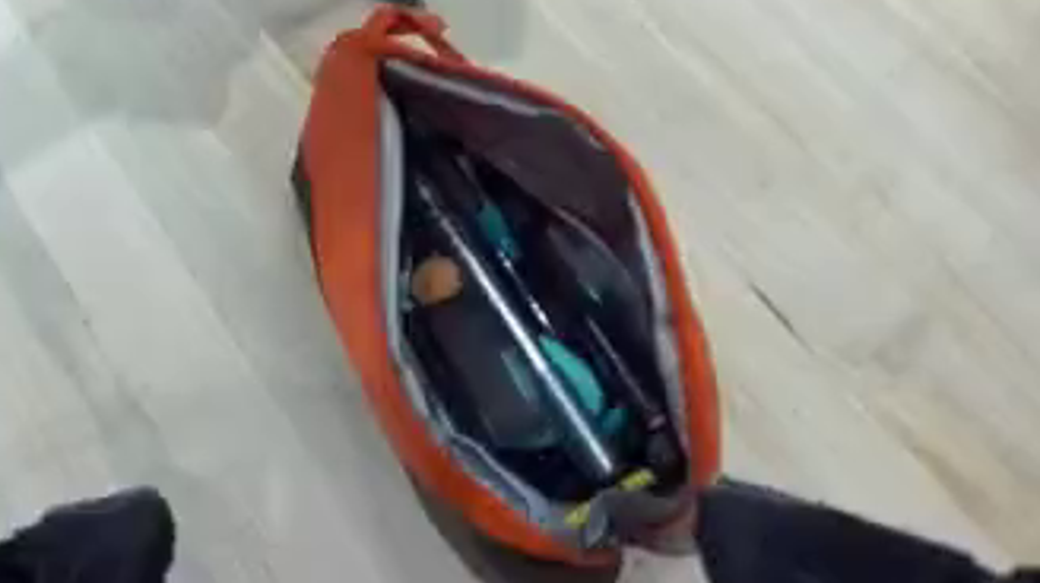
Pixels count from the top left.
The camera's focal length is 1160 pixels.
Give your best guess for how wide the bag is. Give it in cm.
10.9 centimetres
